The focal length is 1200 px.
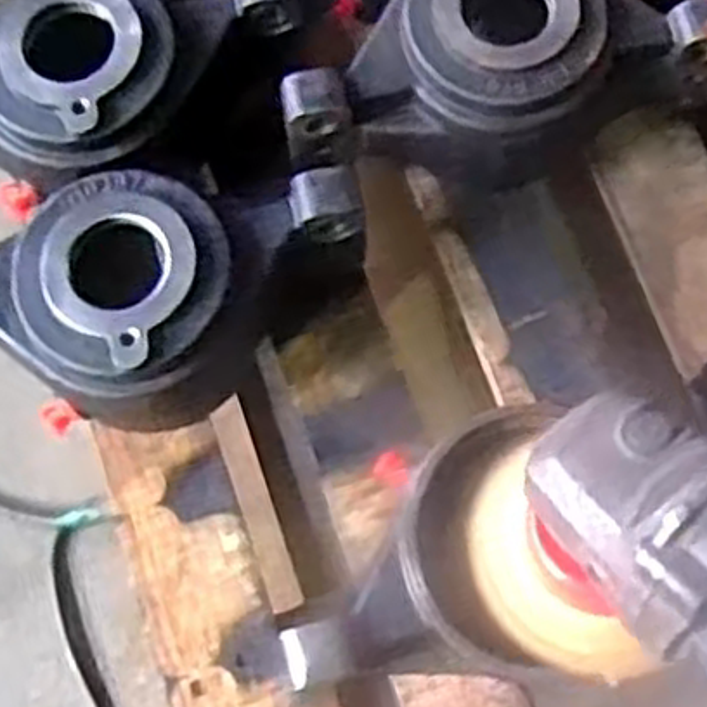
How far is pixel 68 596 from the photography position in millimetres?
704

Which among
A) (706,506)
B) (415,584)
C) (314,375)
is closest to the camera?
(706,506)

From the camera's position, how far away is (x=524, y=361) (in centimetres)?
63.8

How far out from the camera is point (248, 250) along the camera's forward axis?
0.56 metres

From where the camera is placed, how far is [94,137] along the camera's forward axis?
57.2cm

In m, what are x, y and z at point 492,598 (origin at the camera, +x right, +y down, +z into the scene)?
(0.052, 0.091, 0.452)

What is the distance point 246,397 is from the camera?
722 millimetres

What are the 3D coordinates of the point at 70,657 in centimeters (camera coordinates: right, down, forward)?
(-16.2, 17.3, 69.6)

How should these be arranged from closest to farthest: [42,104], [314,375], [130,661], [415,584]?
[415,584], [42,104], [314,375], [130,661]

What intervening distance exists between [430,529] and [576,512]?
0.446 feet

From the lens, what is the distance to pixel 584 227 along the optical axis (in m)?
0.77

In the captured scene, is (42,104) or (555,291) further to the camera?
(555,291)

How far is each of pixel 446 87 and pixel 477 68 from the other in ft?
0.06

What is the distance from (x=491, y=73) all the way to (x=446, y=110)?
0.097ft

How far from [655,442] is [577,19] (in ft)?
0.84

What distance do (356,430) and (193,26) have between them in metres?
0.22

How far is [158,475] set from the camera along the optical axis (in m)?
0.62

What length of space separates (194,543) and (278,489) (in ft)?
0.40

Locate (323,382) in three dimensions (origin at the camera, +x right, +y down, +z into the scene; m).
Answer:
(-0.016, 0.015, 0.633)

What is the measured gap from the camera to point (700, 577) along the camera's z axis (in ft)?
1.16

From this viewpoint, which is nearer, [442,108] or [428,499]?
[428,499]

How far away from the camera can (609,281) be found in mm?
753

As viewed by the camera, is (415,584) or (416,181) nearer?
(415,584)
